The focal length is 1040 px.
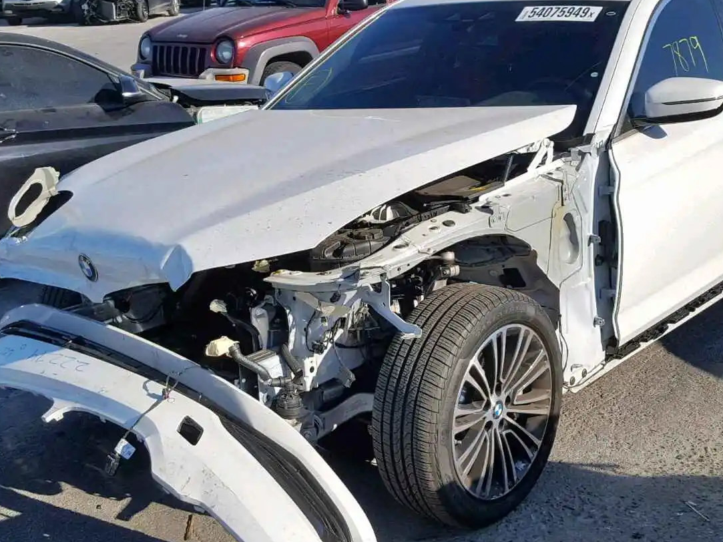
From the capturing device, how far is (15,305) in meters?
6.26

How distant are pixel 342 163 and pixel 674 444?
173cm

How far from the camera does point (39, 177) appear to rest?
4026 millimetres

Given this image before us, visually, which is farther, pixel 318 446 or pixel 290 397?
pixel 318 446

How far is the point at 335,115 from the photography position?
442 cm

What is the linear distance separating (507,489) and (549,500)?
0.75 ft

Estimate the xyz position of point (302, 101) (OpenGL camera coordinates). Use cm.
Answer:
(-28, 80, -486)

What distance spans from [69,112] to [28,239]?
130 inches

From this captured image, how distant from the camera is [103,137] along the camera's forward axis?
267 inches

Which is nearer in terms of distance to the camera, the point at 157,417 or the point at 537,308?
the point at 157,417

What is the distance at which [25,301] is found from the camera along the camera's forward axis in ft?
20.5

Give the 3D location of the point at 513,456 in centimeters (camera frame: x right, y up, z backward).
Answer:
(53, -65, -366)

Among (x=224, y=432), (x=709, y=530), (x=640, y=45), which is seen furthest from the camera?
(x=640, y=45)

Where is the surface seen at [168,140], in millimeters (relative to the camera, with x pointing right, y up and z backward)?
(-814, 552, -4423)

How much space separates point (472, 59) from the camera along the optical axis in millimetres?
4471

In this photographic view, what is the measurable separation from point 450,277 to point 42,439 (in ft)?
6.52

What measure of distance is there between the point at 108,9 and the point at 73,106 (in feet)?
70.9

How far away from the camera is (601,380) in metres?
4.71

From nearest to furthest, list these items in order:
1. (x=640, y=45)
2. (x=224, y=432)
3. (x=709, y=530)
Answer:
1. (x=224, y=432)
2. (x=709, y=530)
3. (x=640, y=45)

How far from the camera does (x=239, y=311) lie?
353 cm

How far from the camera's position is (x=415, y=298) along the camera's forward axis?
366cm

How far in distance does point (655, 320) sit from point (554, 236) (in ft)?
2.37

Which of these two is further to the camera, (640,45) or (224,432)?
(640,45)
